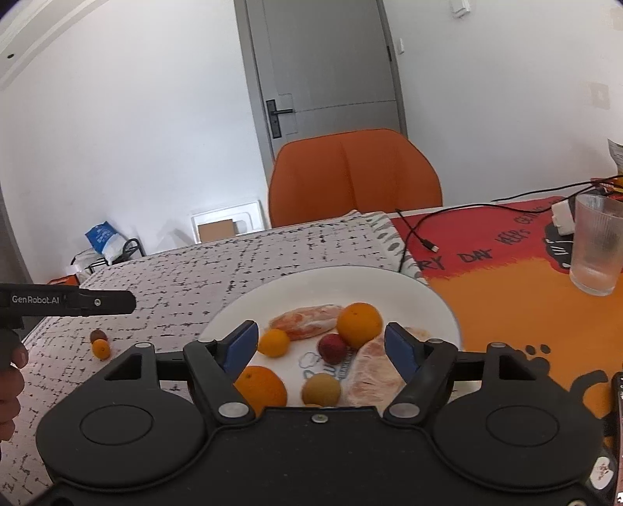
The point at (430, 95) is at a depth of 1.15 meters.
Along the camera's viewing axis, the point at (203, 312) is 0.33 meters out.
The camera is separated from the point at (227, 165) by 1.64 meters.
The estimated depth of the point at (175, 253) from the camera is 0.55 meters.
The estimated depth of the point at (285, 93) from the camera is 1.47 meters.
